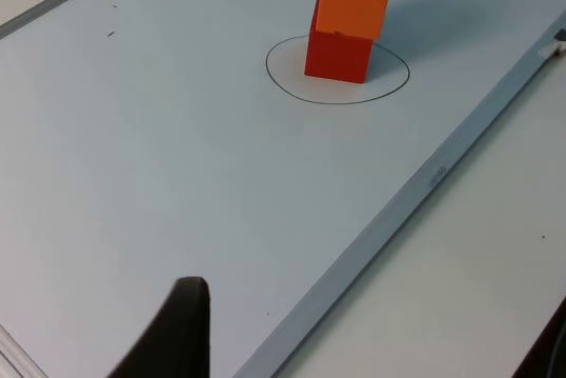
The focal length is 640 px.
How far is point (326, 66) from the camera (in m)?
0.526
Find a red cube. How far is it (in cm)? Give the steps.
Pixel: (337, 56)
Edges: (310, 34), (372, 46)
Size in pixels = sqrt((372 - 310)**2 + (46 - 34)**2) = 63 px
Physical size ~ 4.9 cm
Distance from the camera = focal length * physical size / size in pixels = 640 * 4.9 / 63 = 49.8 cm
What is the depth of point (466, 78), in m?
0.540
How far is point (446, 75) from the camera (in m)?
0.543
